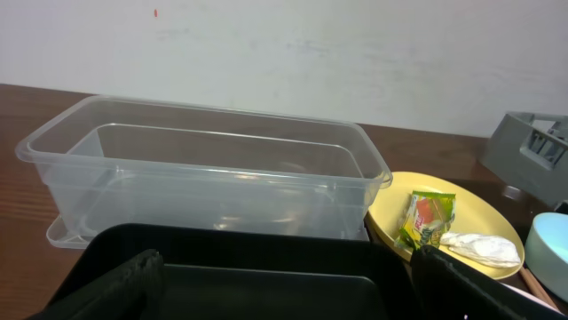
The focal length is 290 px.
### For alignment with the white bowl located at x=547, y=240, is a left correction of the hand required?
no

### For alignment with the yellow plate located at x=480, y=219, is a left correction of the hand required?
no

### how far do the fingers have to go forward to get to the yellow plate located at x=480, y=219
23.4 cm

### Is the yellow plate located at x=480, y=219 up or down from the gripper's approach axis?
down

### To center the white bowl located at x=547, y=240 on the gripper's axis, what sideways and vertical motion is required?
right: 28.3 cm, down: 14.2 cm

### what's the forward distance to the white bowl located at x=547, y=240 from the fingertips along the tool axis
17.0 cm

